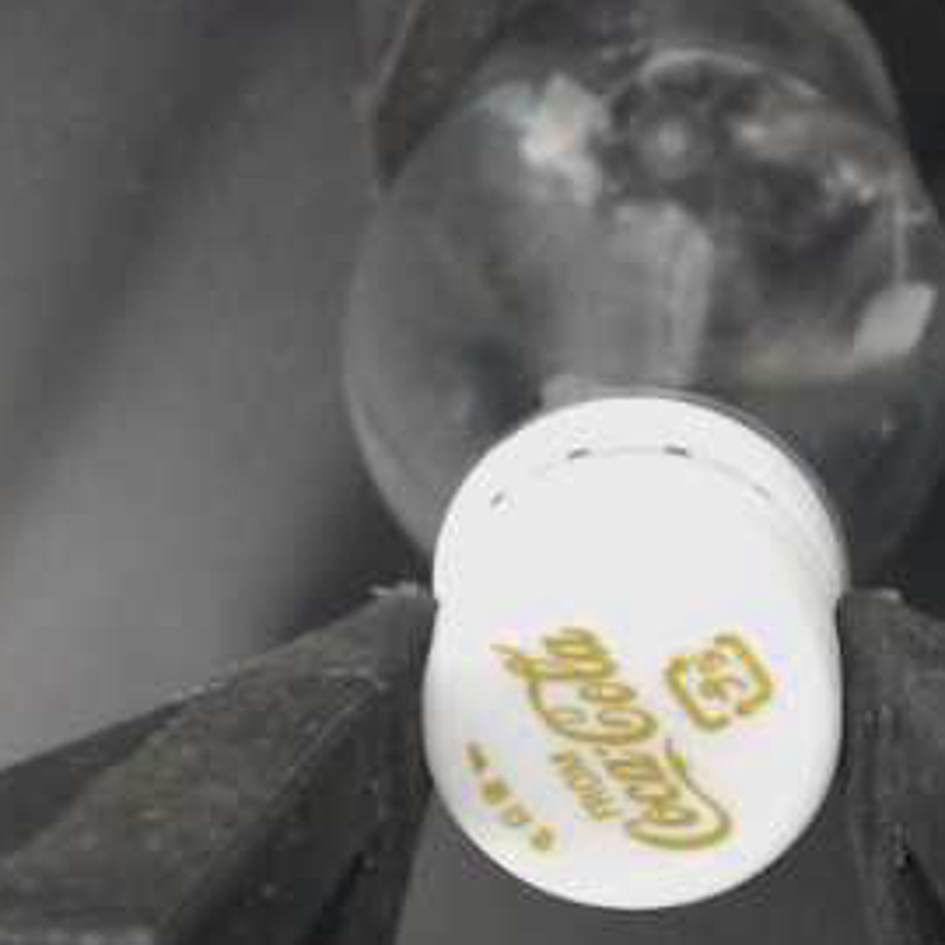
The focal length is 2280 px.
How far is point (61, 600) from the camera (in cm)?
38.3
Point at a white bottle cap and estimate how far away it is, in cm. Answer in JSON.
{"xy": [642, 561], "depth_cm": 15.5}
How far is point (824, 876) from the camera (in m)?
0.40
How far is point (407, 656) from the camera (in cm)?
14.9
